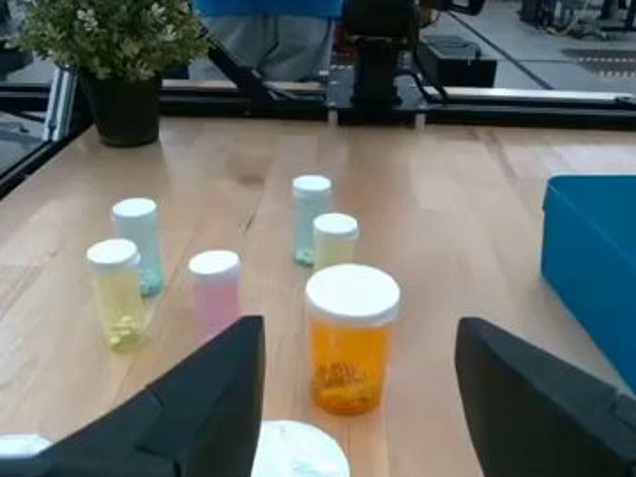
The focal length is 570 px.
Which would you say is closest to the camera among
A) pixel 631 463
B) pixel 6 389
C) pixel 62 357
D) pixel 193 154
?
pixel 631 463

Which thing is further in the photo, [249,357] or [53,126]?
[53,126]

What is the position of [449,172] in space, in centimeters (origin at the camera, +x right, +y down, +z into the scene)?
(13.4, -6.7, 59.4)

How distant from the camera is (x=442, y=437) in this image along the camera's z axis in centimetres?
28.4

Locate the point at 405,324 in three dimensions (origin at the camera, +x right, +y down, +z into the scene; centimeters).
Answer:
(5.5, 5.5, 36.6)

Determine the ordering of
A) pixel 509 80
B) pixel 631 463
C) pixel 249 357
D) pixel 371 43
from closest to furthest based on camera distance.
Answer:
pixel 631 463
pixel 249 357
pixel 371 43
pixel 509 80

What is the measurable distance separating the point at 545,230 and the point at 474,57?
1.692 metres

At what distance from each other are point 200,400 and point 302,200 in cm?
32.7

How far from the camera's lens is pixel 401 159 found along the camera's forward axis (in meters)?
0.621

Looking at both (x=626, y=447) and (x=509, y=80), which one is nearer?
(x=626, y=447)

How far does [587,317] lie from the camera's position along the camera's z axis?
1.166ft

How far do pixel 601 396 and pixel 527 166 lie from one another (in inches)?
22.59

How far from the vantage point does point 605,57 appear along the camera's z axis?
3626 millimetres

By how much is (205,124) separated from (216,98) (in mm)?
46

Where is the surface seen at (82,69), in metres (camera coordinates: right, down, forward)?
(-0.230, -0.164, 0.561)

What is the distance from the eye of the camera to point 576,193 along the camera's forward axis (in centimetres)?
40.6

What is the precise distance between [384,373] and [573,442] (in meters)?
0.230

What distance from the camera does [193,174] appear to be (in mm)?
571

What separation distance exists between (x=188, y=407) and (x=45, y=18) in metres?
0.566

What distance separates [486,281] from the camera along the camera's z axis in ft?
1.360

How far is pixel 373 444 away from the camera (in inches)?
10.96

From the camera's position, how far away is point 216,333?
12.35 inches

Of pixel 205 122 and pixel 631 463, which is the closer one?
pixel 631 463
